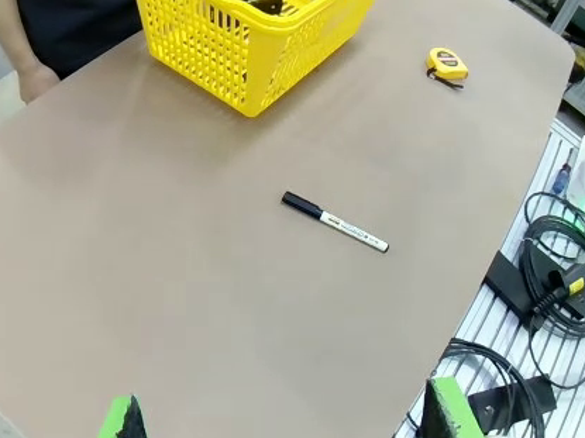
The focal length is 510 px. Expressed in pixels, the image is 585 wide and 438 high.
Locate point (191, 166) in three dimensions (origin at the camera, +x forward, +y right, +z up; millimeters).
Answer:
(600, -120, 63)

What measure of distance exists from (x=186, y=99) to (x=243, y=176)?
14.4cm

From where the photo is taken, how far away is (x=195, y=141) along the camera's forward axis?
622 millimetres

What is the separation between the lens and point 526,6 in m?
2.800

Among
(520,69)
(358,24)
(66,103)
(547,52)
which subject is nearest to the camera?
(66,103)

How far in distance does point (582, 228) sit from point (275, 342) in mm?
698

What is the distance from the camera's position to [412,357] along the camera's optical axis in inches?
20.87

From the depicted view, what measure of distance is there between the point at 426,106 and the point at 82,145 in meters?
0.493

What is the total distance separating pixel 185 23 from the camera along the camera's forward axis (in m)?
0.562

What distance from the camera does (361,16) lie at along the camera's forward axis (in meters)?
0.715

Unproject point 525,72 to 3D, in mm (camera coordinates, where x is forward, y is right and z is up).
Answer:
(867, 439, 276)

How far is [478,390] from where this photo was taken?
0.675m

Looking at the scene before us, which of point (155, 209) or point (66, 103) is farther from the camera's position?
point (66, 103)

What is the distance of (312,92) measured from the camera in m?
0.707

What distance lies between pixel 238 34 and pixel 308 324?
31.8 centimetres

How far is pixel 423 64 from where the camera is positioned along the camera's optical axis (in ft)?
2.631

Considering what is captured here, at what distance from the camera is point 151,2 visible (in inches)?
22.31

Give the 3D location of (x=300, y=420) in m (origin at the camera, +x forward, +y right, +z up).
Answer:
(0.471, 0.010, -0.195)

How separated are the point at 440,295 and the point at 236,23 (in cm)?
38.3

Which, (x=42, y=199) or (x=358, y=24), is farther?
(x=358, y=24)

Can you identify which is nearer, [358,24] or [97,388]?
[97,388]

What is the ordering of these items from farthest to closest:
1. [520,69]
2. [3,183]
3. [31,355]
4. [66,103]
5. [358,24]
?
1. [520,69]
2. [358,24]
3. [66,103]
4. [3,183]
5. [31,355]

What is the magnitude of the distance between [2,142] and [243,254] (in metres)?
0.339
